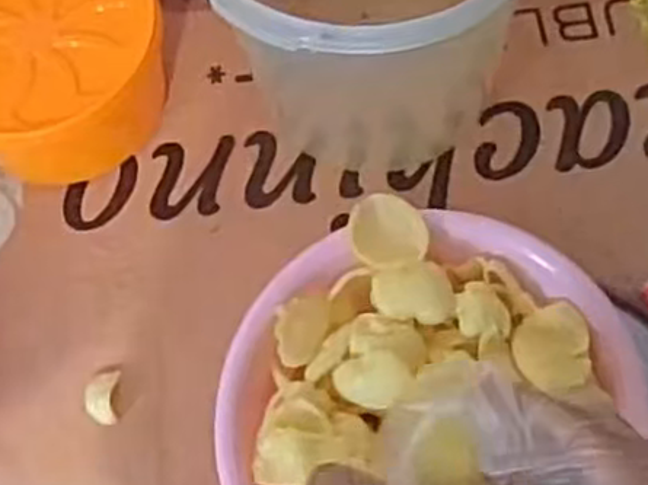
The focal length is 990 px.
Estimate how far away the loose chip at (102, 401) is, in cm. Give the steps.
Opposite edges: (107, 369), (103, 426)
Real span ≈ 4.2 cm
Apparent span = √((107 − 103)² + (426 − 369)²) = 57 px
Depth = focal length × real span ÷ apparent span = 990 × 4.2 ÷ 57 = 72.9 cm
